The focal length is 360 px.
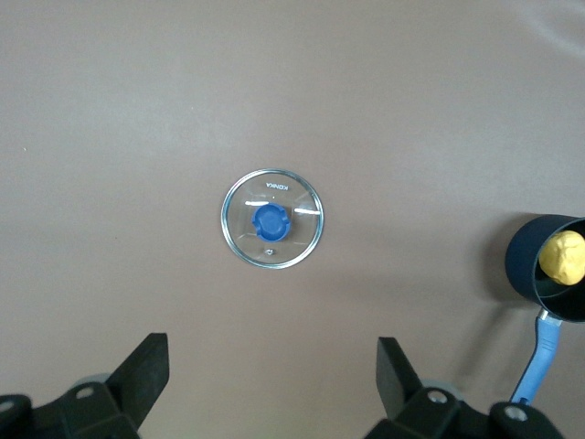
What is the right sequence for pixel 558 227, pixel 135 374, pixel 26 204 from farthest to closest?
pixel 26 204
pixel 558 227
pixel 135 374

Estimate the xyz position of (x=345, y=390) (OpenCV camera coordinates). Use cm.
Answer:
(9.2, 31.0, 65.3)

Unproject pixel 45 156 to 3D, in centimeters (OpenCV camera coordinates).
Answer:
(-41.7, -11.1, 58.5)

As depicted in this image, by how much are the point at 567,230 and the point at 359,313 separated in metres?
0.367

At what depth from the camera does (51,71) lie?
0.568 m

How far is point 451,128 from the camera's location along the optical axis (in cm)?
59.7

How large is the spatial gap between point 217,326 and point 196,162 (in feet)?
0.948

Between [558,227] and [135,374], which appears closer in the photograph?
[135,374]

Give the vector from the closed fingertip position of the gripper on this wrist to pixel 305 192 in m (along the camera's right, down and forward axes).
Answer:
(0.028, -0.115, 0.440)

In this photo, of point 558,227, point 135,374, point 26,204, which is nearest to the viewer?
point 135,374

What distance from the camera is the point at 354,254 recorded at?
621 mm

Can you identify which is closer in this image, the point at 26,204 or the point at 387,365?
the point at 387,365

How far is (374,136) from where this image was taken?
1.955 feet

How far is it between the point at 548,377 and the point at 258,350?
21.47 inches

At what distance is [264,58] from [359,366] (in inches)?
22.07

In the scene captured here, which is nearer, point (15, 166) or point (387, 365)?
point (387, 365)

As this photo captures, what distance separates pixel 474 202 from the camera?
2.017 ft

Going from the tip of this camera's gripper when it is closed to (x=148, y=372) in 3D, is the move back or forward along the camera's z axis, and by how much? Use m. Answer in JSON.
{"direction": "back", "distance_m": 0.034}

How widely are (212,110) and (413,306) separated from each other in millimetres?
488

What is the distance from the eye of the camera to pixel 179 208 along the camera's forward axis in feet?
1.976

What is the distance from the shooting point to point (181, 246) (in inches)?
24.05

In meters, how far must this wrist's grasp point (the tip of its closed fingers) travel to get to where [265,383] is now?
0.538

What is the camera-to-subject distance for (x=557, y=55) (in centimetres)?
58.6

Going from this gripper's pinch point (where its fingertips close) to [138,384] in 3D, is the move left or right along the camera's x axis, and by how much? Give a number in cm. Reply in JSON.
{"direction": "left", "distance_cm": 4.4}

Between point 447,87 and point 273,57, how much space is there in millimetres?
293

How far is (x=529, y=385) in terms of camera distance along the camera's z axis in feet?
1.798

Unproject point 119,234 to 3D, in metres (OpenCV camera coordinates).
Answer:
(-0.302, 0.019, 0.605)
